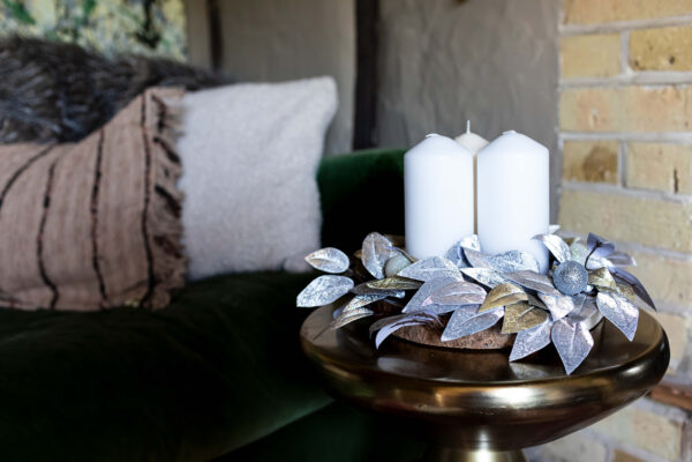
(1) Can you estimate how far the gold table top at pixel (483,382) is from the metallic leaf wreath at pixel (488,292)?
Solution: Roughly 111 mm.
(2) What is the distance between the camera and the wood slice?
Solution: About 977 mm from the camera.
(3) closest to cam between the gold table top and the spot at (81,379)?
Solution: The gold table top is closest.
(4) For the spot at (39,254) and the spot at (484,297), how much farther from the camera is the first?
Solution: The spot at (39,254) is 490 mm farther back.
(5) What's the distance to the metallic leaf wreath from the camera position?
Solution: It's roughly 983 mm from the lens.
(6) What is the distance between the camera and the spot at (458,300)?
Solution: About 963 mm.
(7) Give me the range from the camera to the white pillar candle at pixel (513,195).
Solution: It's roughly 1031 mm from the lens.
